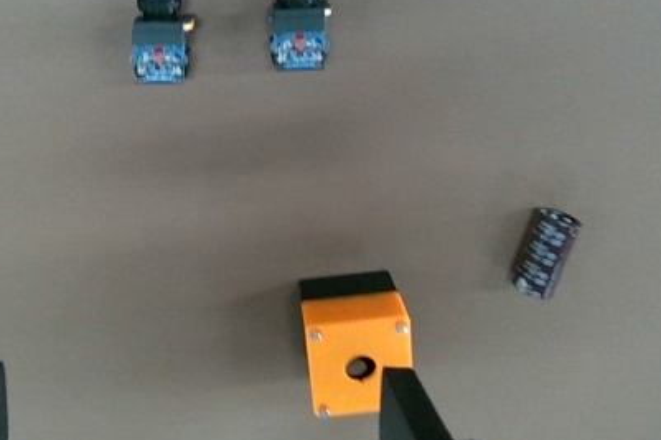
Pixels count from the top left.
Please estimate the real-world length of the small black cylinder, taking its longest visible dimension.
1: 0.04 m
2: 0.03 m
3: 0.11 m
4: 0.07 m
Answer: 4
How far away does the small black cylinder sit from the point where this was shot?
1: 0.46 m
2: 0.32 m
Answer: 1
